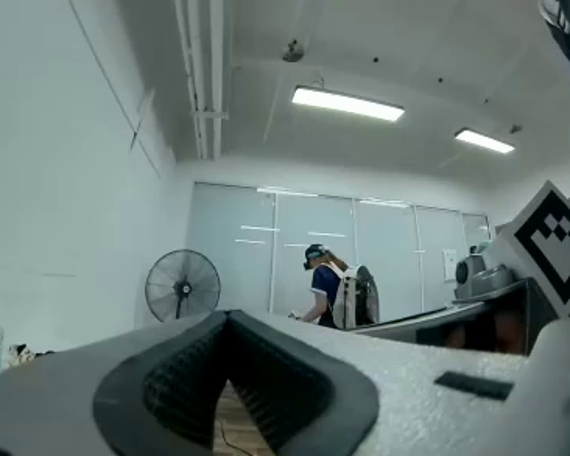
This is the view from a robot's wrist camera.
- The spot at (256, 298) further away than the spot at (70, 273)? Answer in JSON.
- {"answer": true}
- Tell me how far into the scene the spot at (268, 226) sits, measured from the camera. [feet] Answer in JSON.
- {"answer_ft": 9.8}
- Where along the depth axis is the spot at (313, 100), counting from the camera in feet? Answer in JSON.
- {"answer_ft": 7.0}
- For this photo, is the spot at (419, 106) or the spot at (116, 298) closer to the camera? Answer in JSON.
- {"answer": "spot at (116, 298)"}
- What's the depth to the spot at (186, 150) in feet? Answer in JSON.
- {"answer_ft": 9.6}
